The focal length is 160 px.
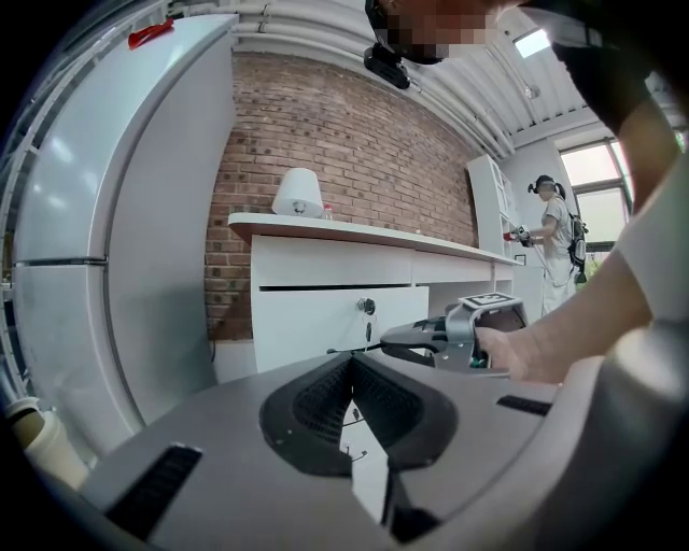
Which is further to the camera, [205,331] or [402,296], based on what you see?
[205,331]

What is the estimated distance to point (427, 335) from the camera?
181 millimetres

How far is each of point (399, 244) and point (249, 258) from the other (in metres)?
0.665

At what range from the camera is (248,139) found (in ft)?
2.113

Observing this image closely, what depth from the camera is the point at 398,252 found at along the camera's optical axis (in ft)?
1.066

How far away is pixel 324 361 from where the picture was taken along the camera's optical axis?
0.309 feet

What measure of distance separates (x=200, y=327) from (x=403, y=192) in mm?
1355

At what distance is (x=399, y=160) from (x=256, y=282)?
4.163ft

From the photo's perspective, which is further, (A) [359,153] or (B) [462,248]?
(A) [359,153]

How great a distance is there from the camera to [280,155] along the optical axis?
71.8 cm

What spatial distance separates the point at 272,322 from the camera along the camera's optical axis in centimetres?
23.4

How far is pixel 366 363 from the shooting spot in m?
0.090

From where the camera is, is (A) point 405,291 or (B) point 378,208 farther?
(B) point 378,208

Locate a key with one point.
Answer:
[366,307]

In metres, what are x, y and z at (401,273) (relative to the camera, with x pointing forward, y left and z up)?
(0.329, -0.115, -0.001)

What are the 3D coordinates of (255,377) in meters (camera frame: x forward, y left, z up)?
(0.067, 0.045, -0.052)

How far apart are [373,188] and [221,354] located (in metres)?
1.217

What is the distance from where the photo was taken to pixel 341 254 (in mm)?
275
